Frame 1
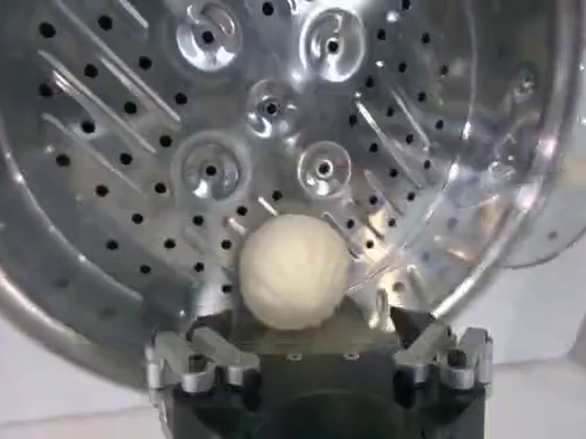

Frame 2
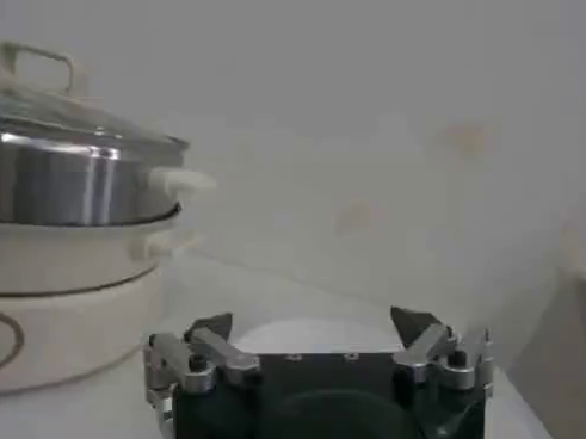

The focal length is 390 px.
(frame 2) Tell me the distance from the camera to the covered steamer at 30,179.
27.1 centimeters

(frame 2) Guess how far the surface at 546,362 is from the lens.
68.8 centimeters

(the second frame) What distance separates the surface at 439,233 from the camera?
68.0 centimeters

